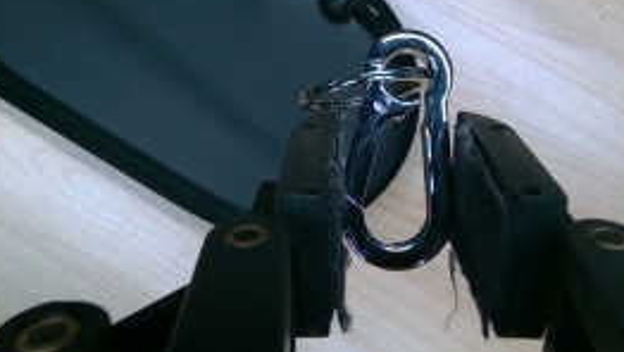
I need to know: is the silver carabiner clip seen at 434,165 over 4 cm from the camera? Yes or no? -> Yes.
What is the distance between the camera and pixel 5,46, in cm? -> 30.4
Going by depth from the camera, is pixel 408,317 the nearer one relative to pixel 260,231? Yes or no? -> No.
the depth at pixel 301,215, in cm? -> 7.9
